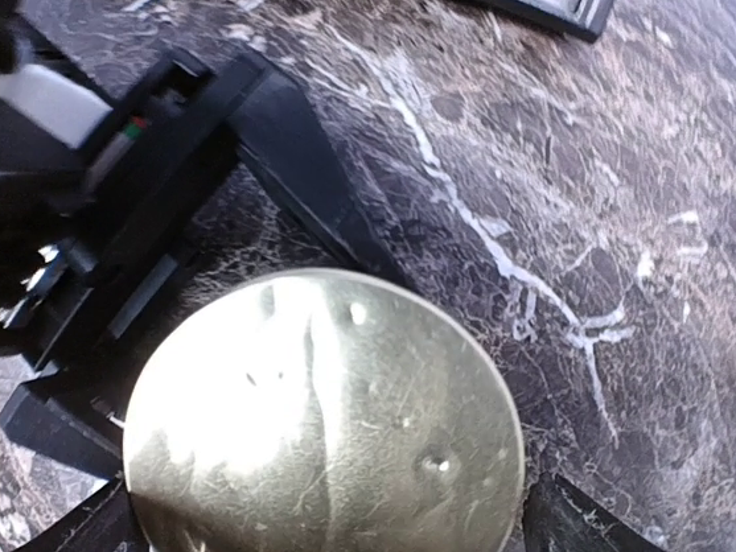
- distance camera to the point at 53,499: 140 mm.
- more distant of the point at 571,189 / the point at 127,155: The point at 571,189.
- closer to viewer the point at 679,107 vs the point at 139,477: The point at 139,477.
- range to the point at 595,514: 72 mm.
- the point at 663,12 camera range: 227 mm.
- distance from the point at 53,499 to the point at 663,12: 437 mm.
